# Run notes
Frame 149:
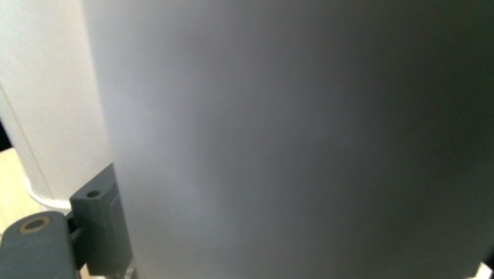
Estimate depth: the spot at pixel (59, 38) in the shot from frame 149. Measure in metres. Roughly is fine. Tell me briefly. Maybe 0.08 m.
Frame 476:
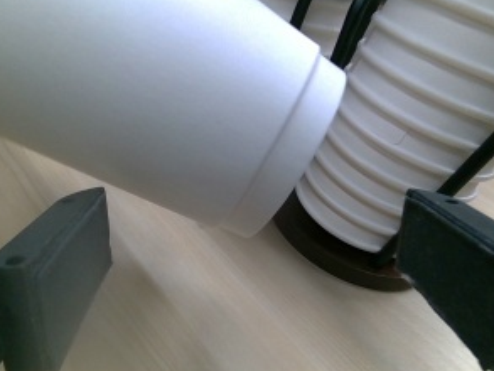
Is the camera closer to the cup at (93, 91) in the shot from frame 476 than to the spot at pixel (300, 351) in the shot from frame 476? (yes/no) Yes
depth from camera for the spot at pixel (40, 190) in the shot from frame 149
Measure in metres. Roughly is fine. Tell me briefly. Roughly 0.10 m.
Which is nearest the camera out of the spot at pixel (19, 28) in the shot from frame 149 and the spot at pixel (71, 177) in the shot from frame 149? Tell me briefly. The spot at pixel (19, 28) in the shot from frame 149, by the look of it.
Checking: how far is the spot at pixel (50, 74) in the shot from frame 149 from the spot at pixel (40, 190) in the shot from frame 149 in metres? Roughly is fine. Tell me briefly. Close to 0.05 m.
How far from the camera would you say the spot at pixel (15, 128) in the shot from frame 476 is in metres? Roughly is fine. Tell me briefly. Close to 0.09 m.
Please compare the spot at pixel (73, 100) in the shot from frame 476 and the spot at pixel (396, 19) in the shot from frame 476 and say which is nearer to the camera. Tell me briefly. I'd say the spot at pixel (73, 100) in the shot from frame 476.
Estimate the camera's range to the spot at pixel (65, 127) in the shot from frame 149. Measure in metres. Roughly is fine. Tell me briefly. About 0.10 m.
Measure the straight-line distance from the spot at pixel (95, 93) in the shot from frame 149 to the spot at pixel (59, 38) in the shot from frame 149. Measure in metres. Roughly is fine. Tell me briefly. Around 0.02 m, point to point.
